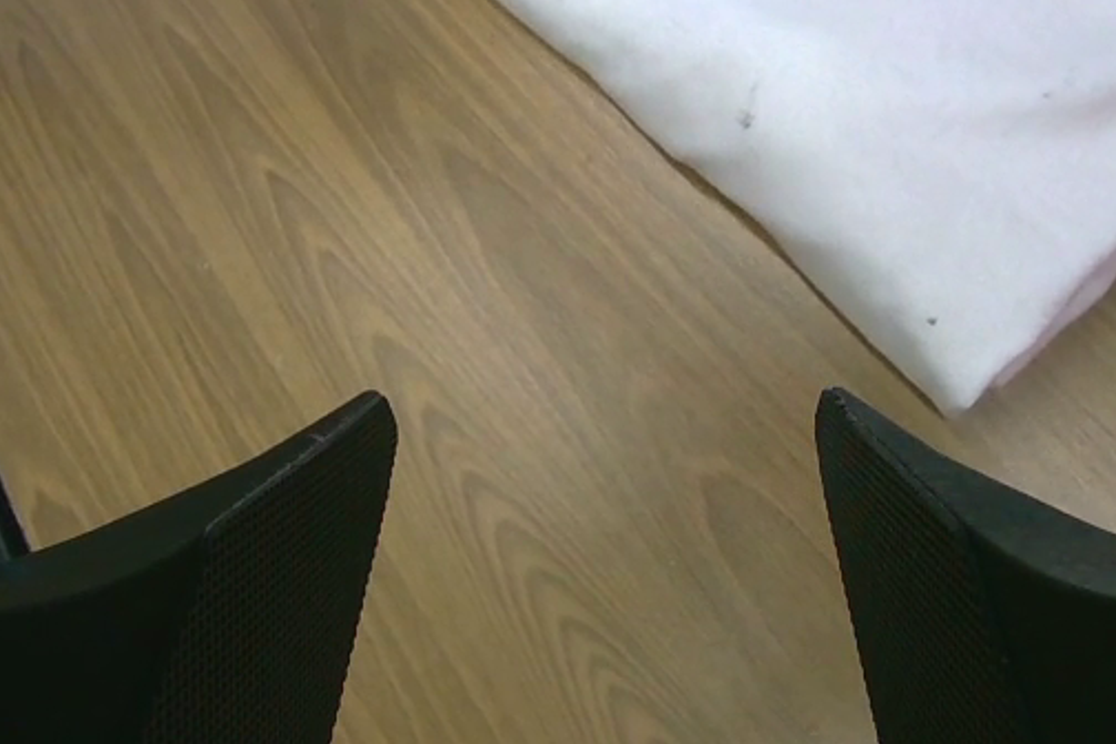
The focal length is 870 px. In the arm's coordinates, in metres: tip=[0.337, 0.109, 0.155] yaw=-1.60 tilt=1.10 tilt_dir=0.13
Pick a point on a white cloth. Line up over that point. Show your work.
White cloth: pixel (962, 16)
Spot straight below the gripper: (746, 440)
Gap right in the image ≈ 0.074 m
Gap up in the image ≈ 0.122 m
Image right, in the arm's axes = (cos(yaw), sin(yaw)) = (cos(-1.60), sin(-1.60)) = (-0.029, -1.000)
Image up, in the arm's axes = (-sin(yaw), cos(yaw)) = (1.000, -0.029)
Move = gap right · image right + gap up · image up = 0.074 · (-0.029, -1.000) + 0.122 · (1.000, -0.029) = (0.120, -0.078) m
Goal = tip + move = (0.337, 0.109) + (0.120, -0.078) = (0.457, 0.031) m
Distance to move = √(0.120² + (-0.078)²) = 0.143 m
Lined up before moving (within 0.02 m)? 0.143 ≥ 0.02, so no
